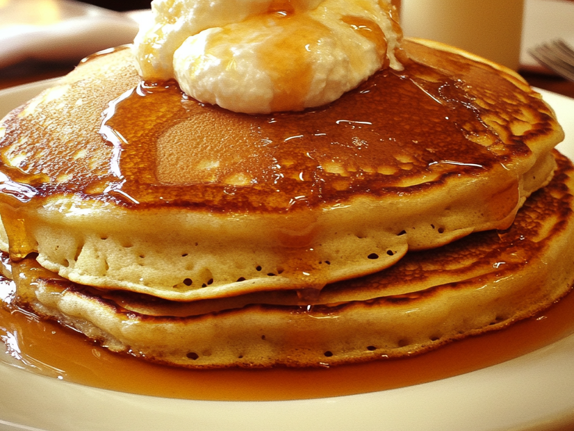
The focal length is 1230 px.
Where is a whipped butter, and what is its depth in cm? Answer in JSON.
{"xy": [267, 21], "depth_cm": 35.4}
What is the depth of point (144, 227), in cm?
31.6
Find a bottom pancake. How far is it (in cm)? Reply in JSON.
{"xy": [342, 307], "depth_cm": 31.3}
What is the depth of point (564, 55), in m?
0.538
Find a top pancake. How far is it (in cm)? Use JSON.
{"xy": [263, 177], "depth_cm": 32.0}
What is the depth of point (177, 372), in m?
0.308
